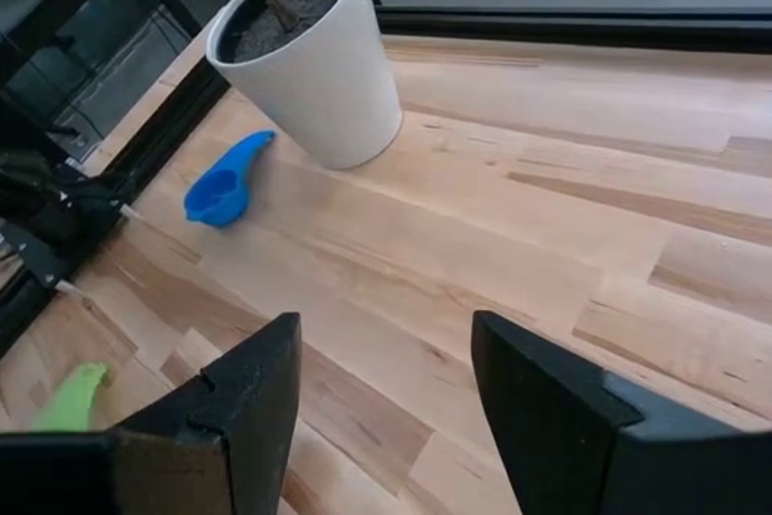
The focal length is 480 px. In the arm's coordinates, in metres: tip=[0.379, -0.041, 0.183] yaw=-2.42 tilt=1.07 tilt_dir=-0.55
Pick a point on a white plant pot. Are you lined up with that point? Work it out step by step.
White plant pot: pixel (318, 83)
Where the gripper would land if lowered straight down: (542, 482)
Gap right in the image ≈ -0.078 m
Gap up in the image ≈ 0.250 m
Image right, in the arm's axes = (cos(yaw), sin(yaw)) = (cos(-2.42), sin(-2.42)) = (-0.751, -0.661)
Image up, in the arm's axes = (-sin(yaw), cos(yaw)) = (0.661, -0.751)
Move = gap right * image right + gap up * image up = -0.078 * (-0.751, -0.661) + 0.250 * (0.661, -0.751) = (0.224, -0.136) m
Goal = tip + move = (0.379, -0.041) + (0.224, -0.136) = (0.603, -0.177) m
Length of the move = sqrt(0.224^2 + (-0.136)^2) = 0.262 m
Lined up (within 0.02 m)? 0.262 >= 0.02, so no
